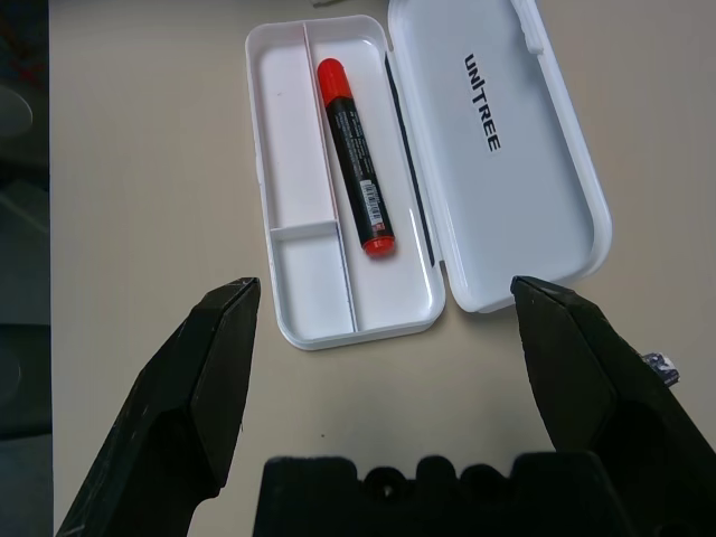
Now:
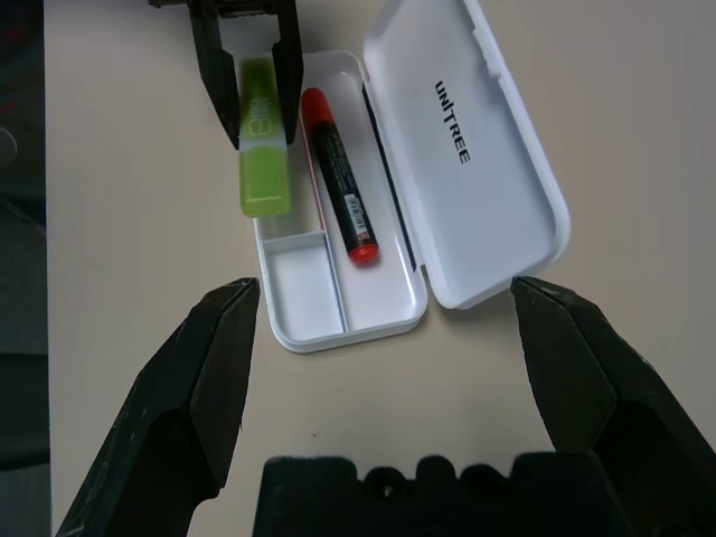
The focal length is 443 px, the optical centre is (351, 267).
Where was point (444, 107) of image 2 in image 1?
[474, 85]
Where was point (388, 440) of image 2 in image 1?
[397, 446]
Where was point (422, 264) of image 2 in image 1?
[441, 260]
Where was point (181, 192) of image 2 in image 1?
[187, 174]
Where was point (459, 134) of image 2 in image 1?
[489, 117]
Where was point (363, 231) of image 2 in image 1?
[378, 221]
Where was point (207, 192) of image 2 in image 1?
[214, 174]
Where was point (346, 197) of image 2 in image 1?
[361, 183]
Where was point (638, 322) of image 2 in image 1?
[680, 330]
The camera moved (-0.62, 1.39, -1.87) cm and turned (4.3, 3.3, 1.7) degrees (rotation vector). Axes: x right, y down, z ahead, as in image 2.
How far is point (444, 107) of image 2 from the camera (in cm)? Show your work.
In image 1: (474, 85)
Lens distortion: small
Without the rotation = (474, 85) rotated by (-4.3, -3.3, -1.7) degrees = (439, 122)
Shift in y = 122 - 107 = 15 px
Pixels from centre = 122 - 267 = -145 px
Depth = (focal length * move down - pixels from centre * move ahead) / shift = (443 * 1.39 - (-145) * (-1.87)) / 15 = (615.77 - 271.15) / 15 = 344.62 / 15 = 23.0 cm
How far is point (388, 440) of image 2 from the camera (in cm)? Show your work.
In image 1: (397, 446)
Lens distortion: small
Without the rotation = (397, 446) rotated by (-4.3, -3.3, -1.7) degrees = (378, 484)
Shift in y = 484 - 440 = 44 px
Pixels from centre = 484 - 267 = 217 px
Depth = (focal length * move down - pixels from centre * move ahead) / shift = (443 * 1.39 - 217 * (-1.87)) / 44 = (615.77 - (-405.79)) / 44 = 1021.56 / 44 = 23.2 cm
